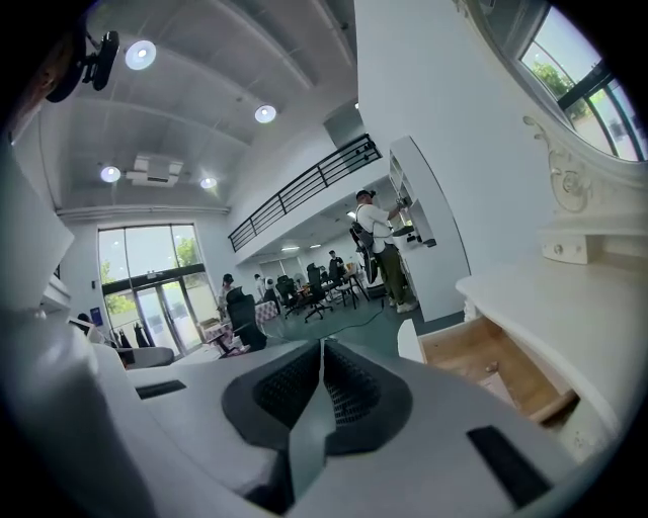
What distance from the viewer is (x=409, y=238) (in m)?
2.500

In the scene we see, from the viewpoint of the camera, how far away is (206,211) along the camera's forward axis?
526.1 centimetres

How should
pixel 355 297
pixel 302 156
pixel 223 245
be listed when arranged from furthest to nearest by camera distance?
pixel 223 245
pixel 302 156
pixel 355 297

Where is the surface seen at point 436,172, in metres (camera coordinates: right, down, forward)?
(1.042, -0.828, 1.089)

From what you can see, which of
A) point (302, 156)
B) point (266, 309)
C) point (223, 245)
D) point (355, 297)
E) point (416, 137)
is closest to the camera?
point (416, 137)

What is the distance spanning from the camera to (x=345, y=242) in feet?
24.490

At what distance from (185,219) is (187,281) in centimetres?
250.8

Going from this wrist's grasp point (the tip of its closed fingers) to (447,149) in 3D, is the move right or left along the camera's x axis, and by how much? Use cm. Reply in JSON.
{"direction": "right", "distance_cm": 87.5}

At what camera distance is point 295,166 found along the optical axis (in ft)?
13.883

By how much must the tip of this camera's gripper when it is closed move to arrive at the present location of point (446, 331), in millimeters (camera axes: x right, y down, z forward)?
(349, 141, 229)

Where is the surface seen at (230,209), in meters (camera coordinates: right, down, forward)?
(-3.981, -2.235, 5.709)

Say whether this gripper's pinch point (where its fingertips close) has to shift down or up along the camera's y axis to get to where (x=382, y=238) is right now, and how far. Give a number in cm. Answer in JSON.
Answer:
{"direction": "up", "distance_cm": 35.9}

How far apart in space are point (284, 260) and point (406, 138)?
6.787m

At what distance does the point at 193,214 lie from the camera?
4.935 metres

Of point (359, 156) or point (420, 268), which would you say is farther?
point (359, 156)

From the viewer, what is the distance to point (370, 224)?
1.854m

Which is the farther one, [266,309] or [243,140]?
[243,140]

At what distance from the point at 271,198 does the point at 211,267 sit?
11.385 feet

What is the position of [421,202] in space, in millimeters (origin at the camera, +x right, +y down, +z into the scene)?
(945, -574, 1264)

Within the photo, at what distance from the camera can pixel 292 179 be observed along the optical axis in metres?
4.336

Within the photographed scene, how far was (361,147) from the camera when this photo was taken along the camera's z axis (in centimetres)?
354.4

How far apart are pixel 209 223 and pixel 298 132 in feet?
16.107

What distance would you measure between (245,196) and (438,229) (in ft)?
20.204

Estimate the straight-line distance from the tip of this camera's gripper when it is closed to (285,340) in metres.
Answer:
2.820

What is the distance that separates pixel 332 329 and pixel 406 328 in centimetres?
204.1

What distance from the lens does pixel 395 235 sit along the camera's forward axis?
260.0cm

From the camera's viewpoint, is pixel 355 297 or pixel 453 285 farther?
pixel 355 297
